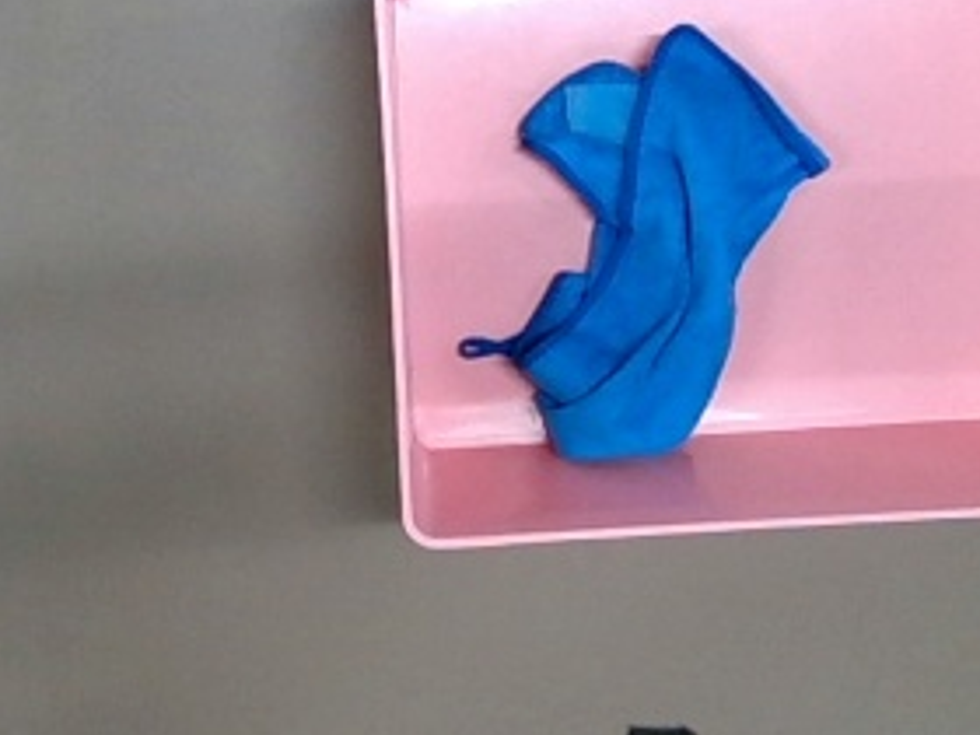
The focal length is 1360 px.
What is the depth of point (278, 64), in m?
0.616
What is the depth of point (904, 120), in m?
0.614
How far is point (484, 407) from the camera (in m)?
0.643
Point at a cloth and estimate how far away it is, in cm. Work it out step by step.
Location: (677, 152)
Edges: (540, 411), (721, 55)
Span in pixels = sqrt((721 - 540)^2 + (411 - 55)^2) = 399 px
Physical span: about 17.8 cm
Distance from the camera = focal length * physical span / span in pixels = 1360 * 17.8 / 399 = 60.7 cm
